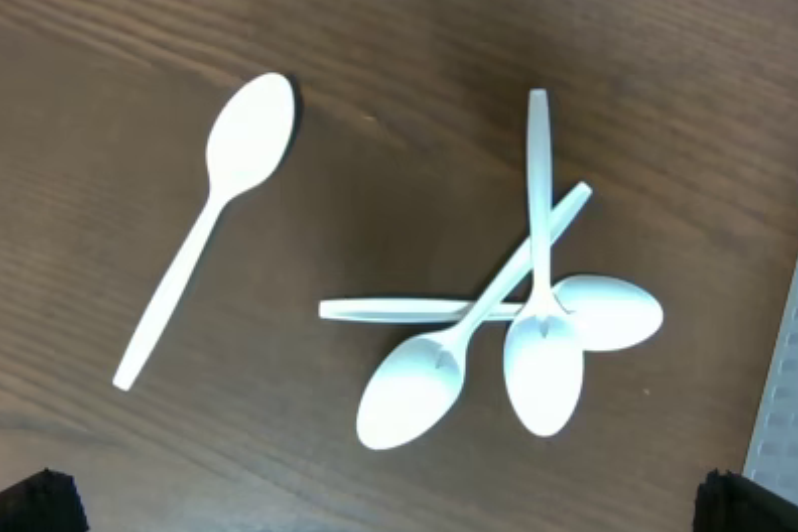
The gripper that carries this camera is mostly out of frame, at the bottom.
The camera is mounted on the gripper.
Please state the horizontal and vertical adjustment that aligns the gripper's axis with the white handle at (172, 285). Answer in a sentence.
To center the white handle at (172, 285) on the tool axis, the gripper moves 10.2cm to the left and 7.2cm down.
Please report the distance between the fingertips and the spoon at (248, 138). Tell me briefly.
Straight-line range from the fingertips to the spoon at (248, 138): 25.7cm.
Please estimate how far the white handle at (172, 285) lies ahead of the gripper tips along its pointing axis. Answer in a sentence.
The forward distance from the fingertips along the approach axis to the white handle at (172, 285) is 21.3cm.
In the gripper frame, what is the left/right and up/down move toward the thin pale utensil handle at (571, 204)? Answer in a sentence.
In the gripper frame, pointing the fingers straight at the thin pale utensil handle at (571, 204) calls for a shift of 9.6cm to the right and 4.0cm down.
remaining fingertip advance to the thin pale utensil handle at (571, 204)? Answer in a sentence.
In the pointing direction, the distance still to close between the jaws and the thin pale utensil handle at (571, 204) is 24.2cm.
